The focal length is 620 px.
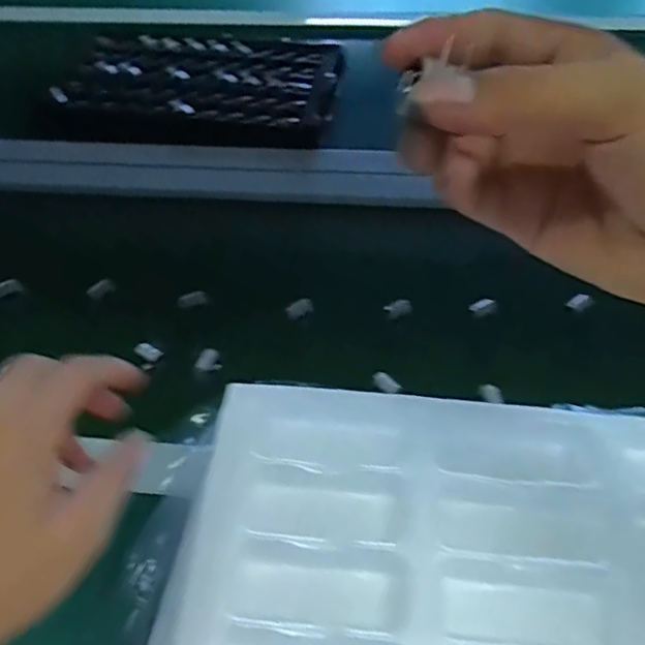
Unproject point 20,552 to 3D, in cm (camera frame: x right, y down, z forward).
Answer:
(-11.6, 8.8, 24.0)

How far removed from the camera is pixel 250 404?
0.376 meters

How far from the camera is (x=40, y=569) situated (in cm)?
24.7

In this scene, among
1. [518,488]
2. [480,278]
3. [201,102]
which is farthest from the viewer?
[201,102]

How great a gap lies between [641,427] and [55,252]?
0.525 m

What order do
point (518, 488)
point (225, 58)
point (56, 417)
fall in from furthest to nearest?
point (225, 58)
point (518, 488)
point (56, 417)

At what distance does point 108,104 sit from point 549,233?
65.6 centimetres

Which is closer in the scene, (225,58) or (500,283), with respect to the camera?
(500,283)

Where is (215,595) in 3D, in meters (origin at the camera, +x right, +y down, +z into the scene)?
(-0.054, 0.139, 0.318)

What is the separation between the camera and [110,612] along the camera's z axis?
1.229 ft

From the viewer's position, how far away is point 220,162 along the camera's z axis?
2.132 feet

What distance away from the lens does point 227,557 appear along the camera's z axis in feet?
1.077

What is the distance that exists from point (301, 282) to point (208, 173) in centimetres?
16.4

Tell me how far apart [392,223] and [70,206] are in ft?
1.074

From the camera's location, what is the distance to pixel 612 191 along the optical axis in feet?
0.692

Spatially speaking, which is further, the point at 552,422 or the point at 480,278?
the point at 480,278

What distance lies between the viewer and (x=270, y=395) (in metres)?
0.380

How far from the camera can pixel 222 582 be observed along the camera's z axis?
32.2cm

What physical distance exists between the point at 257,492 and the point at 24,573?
135 mm

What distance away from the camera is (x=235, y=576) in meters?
0.324

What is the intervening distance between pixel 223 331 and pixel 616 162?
1.337 ft

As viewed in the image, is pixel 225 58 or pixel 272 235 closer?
pixel 272 235

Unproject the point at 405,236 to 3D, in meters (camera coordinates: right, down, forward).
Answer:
(0.083, -0.086, 0.623)
